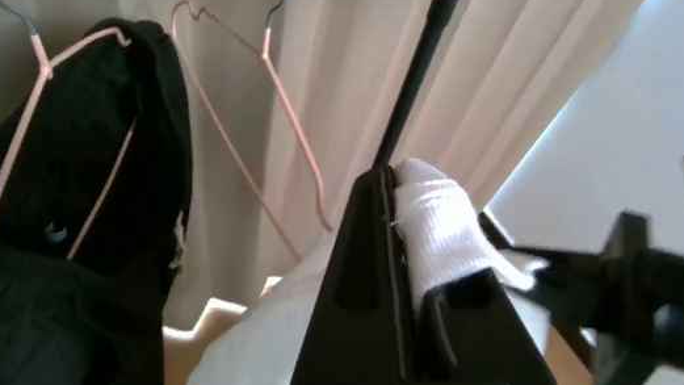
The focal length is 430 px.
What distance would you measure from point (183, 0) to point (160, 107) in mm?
190

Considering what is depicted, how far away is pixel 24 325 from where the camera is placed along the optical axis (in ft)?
1.017

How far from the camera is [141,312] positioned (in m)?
0.428

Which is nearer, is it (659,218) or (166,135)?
(166,135)

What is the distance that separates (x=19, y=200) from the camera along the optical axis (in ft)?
1.078

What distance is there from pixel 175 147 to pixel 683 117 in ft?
3.890

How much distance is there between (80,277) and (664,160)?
1.304 metres

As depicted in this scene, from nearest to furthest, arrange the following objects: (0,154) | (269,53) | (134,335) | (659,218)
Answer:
(0,154) → (134,335) → (269,53) → (659,218)

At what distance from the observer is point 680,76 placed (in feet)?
3.311

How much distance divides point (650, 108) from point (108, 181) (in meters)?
1.252

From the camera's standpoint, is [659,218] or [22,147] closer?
[22,147]

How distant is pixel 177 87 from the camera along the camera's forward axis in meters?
0.444

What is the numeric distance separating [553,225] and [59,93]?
1.468 metres

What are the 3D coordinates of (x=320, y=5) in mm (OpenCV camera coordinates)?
(-29, -265, 614)

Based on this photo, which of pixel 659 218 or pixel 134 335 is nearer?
pixel 134 335

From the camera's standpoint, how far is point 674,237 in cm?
110.1

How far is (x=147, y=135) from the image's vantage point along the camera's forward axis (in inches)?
16.88

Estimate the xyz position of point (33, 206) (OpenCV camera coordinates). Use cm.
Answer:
(-23.9, 1.1, 34.2)

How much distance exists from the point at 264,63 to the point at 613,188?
1097 millimetres

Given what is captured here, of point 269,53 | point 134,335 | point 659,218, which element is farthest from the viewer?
point 659,218

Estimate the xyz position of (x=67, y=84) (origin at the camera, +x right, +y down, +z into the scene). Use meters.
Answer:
(-0.219, -0.086, 0.353)

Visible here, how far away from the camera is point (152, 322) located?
1.512 ft

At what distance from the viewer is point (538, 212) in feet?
4.866
